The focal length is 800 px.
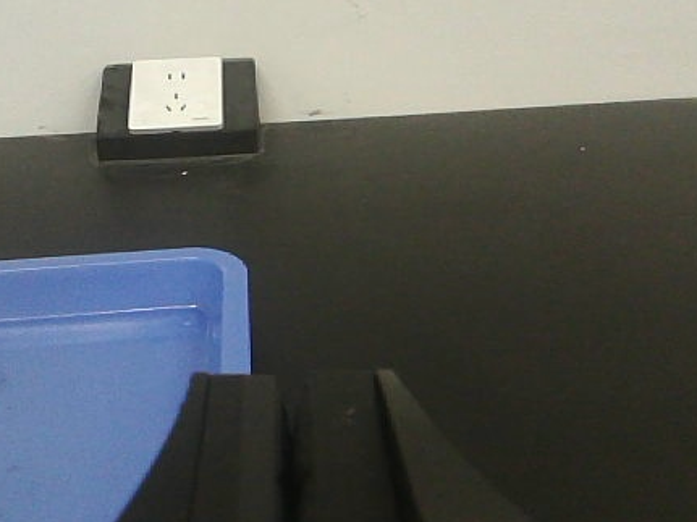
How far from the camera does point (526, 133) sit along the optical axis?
729 millimetres

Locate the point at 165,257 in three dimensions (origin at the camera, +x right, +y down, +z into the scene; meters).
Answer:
(-0.108, -0.002, 0.467)

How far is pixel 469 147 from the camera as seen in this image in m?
0.706

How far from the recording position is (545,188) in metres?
0.626

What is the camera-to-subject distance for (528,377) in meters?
0.426

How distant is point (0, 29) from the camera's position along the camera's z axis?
0.734 m

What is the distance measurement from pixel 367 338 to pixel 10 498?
7.91 inches

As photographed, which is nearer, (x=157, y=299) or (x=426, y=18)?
(x=157, y=299)

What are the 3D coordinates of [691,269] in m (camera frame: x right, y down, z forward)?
(0.210, 0.004, 0.513)

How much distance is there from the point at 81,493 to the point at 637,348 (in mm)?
291

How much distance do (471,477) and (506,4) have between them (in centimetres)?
74.2

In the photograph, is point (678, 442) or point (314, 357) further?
point (314, 357)

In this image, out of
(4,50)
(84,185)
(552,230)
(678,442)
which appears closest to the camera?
(678,442)

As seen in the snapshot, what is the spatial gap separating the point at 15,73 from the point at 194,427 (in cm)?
75.3

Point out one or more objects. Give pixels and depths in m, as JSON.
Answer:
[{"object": "wall socket", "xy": [178, 96], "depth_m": 0.700}, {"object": "blue tray", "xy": [18, 391], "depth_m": 0.401}, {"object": "black worktop", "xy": [550, 228], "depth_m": 0.565}]

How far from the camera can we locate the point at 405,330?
1.519ft

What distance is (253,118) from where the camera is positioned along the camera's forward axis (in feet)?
2.296

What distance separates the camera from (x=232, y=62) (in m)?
0.743
